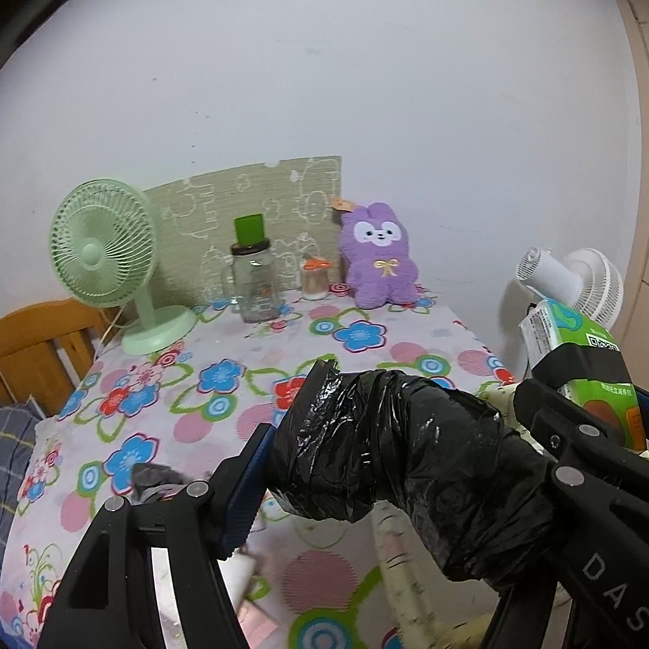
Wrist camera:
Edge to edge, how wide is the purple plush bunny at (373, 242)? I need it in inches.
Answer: 4.7 in.
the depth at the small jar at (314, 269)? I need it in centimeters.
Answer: 54.4 cm.
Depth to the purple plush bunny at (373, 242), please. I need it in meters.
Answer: 0.538 m.
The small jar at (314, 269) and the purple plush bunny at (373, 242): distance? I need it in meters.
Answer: 0.117 m.
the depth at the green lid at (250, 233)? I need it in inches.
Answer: 18.0 in.
